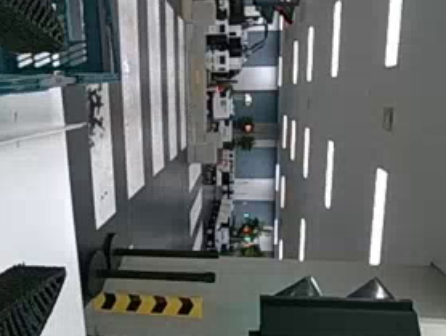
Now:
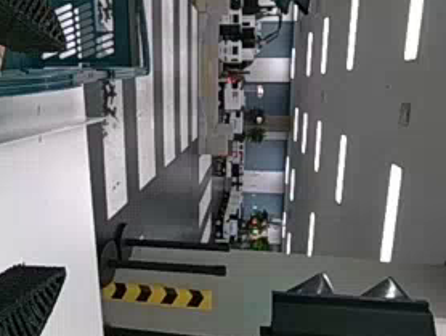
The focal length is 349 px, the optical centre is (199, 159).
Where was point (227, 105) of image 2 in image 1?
[215, 113]
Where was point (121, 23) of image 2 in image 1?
[92, 33]
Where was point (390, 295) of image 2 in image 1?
[376, 295]
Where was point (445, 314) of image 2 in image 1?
[431, 314]
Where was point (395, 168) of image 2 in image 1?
[380, 171]
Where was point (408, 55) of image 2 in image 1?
[388, 61]
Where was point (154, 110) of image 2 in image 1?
[142, 119]
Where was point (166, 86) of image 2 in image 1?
[153, 95]
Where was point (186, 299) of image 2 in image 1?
[177, 307]
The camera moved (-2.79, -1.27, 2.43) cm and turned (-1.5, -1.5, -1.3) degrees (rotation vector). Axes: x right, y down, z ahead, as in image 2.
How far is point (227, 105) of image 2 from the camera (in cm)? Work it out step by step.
Same point in image 1: (215, 113)
Lens distortion: small
Without the rotation = (215, 113) rotated by (1.5, 1.5, 1.3) degrees = (225, 104)
Disparity in x = 225 - 227 = -2 px, too small to triangulate
Depth ≈ 934.7 cm
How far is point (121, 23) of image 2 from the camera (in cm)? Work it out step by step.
Same point in image 1: (92, 33)
Lens distortion: small
Without the rotation = (92, 33) rotated by (1.5, 1.5, 1.3) degrees = (104, 21)
Disparity in x = 104 - 121 = -17 px
Pixels from centre = 104 - 199 = -95 px
Depth = (focal length × move right - pixels from centre × move ahead) / disparity = (349 × (-2.79) - (-95) × 2.43) / (-17) = (-973.71 - (-230.85)) / (-17) = -742.86 / (-17) = 43.7 cm
